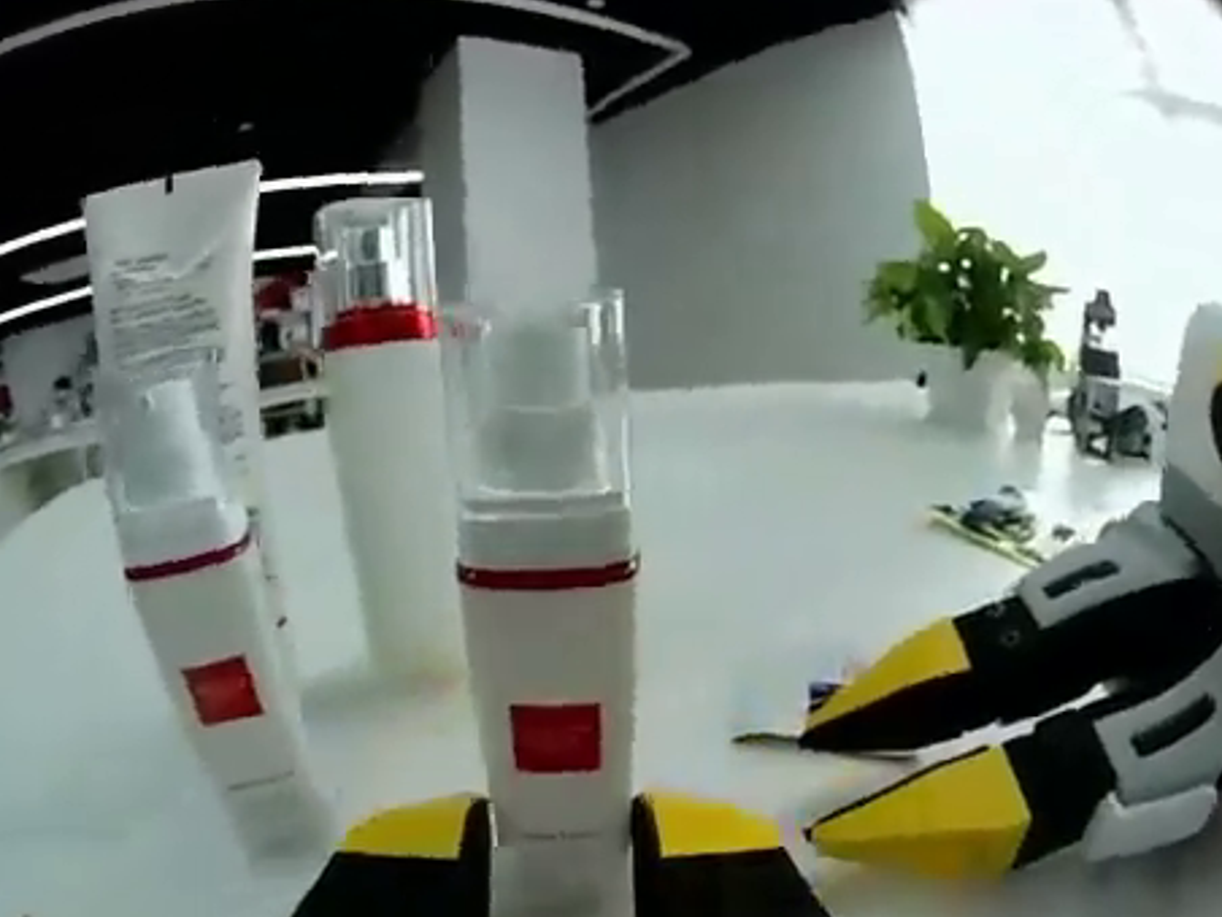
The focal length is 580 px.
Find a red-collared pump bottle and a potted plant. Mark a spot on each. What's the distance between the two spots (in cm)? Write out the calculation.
Red-collared pump bottle: pixel (533, 371), depth ~ 7.9 cm
Potted plant: pixel (971, 298), depth ~ 67.5 cm
Difference across the image ~ 77.0 cm
Depth difference = 67.5 - 7.9 = 59.6 cm
Straight-line distance = sqrt(difference across the image**2 + depth difference**2) = sqrt(77.0**2 + 59.6**2) = 97.4 cm
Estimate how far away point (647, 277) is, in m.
3.223
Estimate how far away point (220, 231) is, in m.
0.139
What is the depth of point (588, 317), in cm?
7.9
